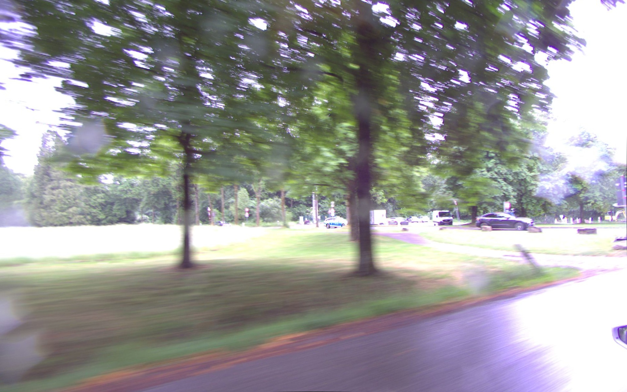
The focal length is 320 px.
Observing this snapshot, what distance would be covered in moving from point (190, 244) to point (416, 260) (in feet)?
25.1

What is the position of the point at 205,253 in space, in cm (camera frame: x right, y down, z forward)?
(-566, 271, 1654)

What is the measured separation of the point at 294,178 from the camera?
11.7 metres

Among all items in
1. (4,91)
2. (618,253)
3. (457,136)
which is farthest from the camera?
(618,253)

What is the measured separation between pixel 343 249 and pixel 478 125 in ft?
28.8

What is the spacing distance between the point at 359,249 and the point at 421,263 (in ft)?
11.9

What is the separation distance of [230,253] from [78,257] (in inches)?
252

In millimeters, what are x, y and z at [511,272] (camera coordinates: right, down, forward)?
(4308, 1563, 7079)

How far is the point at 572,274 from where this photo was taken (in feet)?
23.9

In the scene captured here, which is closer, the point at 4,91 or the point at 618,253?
the point at 4,91

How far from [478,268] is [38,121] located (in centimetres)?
1218

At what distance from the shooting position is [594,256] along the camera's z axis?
1046 cm

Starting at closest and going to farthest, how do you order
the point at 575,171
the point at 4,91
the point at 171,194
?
the point at 4,91 → the point at 575,171 → the point at 171,194

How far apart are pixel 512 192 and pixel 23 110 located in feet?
153

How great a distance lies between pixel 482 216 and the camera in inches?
1217

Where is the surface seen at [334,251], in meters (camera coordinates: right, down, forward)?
(0.89, 2.37, 15.03)

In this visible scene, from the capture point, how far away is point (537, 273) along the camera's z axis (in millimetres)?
7116

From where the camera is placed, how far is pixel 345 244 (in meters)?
18.0

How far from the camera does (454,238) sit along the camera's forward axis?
18.8m

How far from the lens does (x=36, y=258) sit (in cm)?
1348

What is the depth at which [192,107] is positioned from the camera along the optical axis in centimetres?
492

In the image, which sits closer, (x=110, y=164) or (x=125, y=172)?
(x=110, y=164)
